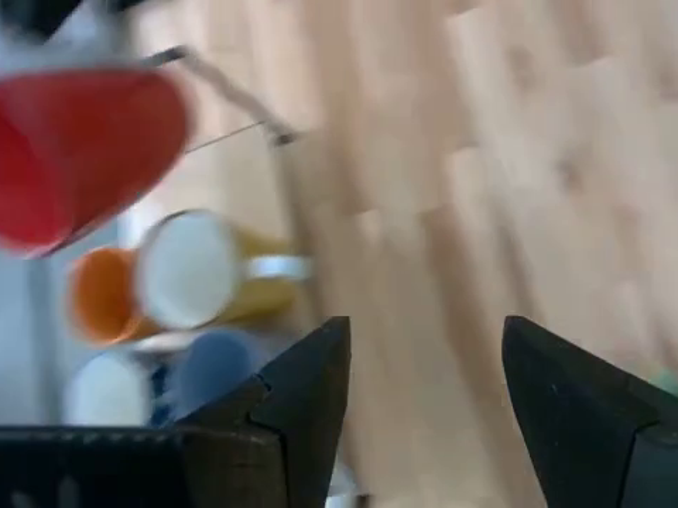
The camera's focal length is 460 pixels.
**Question:** What translation of the gripper, in its own frame, lands the fingertips on the red mug at 60,140 (mm)?
**Answer:** 136 millimetres left, 39 millimetres up, 80 millimetres forward

**Question:** From this vantage point, how far off is the white handle at 267,267 (mm)?
**Answer:** 340 millimetres

**Question:** I need to center on the white handle at 267,267. Shift left or right?
**Answer:** left

